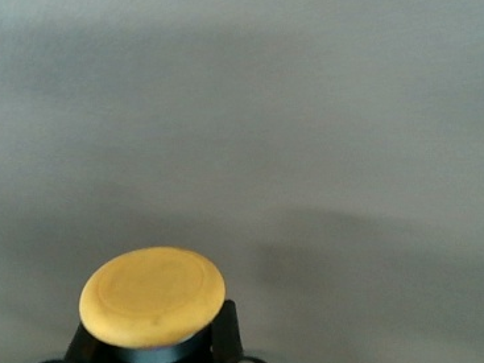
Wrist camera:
Prompt: Check whether the width of the button at (153, 298) is under 2.5 centimetres.
Response: no

